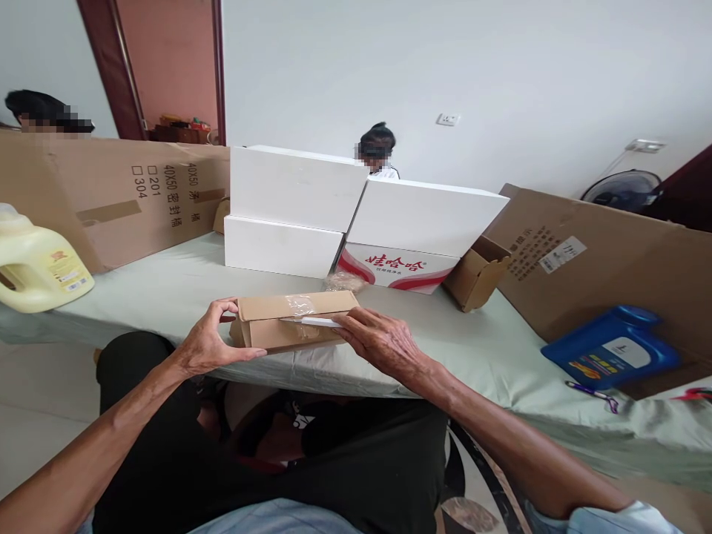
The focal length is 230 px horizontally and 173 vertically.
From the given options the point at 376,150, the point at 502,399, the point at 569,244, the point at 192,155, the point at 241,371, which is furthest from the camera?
the point at 376,150

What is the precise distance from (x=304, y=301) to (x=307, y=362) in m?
0.212

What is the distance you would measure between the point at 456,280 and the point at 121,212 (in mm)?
1006

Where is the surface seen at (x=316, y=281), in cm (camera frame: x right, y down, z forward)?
(-13.5, 6.7, 75.5)

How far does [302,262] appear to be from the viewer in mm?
707

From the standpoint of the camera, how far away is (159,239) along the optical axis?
66.7 cm

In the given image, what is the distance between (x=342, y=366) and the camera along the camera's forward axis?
500mm

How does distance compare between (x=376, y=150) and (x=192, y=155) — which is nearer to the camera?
(x=192, y=155)

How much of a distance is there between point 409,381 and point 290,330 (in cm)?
17.6

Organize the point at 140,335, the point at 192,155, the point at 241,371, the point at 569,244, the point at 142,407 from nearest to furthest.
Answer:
the point at 142,407 → the point at 140,335 → the point at 241,371 → the point at 192,155 → the point at 569,244

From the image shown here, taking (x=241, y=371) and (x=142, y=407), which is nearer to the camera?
(x=142, y=407)

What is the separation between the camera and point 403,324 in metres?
0.343

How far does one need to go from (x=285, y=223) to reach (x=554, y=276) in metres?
0.798

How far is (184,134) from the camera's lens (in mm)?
4153

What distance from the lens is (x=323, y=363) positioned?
0.490m

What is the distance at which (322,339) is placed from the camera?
36.8 centimetres

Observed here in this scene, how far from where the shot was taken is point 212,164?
731 mm

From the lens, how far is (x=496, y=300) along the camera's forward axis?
0.951 m

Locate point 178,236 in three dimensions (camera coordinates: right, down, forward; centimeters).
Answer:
(-65.8, -15.1, 74.5)

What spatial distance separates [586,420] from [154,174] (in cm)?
125.2

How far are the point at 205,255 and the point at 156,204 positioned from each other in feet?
0.835

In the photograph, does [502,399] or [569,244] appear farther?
[569,244]

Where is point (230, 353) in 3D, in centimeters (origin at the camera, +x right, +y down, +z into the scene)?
(-16.9, 15.7, 28.4)
